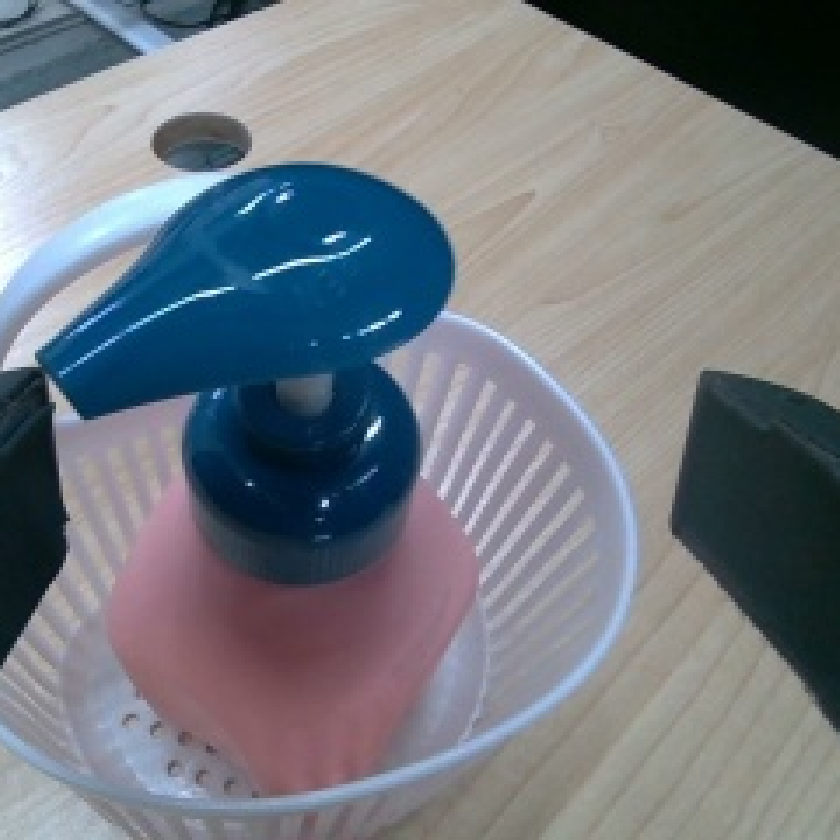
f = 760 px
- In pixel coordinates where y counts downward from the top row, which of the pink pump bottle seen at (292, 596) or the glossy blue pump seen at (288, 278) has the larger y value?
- the pink pump bottle
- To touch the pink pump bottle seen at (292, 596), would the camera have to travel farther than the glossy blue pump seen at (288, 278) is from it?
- yes
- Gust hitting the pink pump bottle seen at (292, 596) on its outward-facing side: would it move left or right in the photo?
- right
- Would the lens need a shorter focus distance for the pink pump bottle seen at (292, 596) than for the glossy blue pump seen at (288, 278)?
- no
